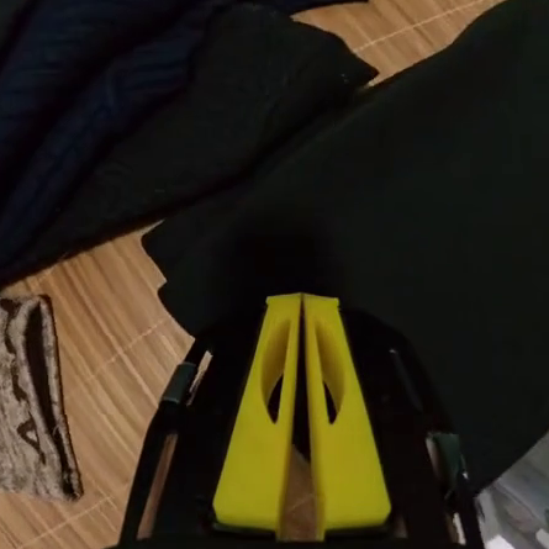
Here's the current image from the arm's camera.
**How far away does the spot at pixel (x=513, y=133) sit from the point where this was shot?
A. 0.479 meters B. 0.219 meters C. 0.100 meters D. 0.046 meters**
B

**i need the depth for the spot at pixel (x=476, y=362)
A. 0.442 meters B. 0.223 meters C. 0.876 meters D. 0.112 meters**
B

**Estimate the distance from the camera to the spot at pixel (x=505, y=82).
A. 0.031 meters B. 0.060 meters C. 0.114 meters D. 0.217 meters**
D

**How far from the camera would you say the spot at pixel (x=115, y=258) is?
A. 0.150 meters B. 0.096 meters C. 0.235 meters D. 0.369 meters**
C

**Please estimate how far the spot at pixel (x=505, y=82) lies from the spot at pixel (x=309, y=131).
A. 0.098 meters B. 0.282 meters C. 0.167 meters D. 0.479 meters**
C

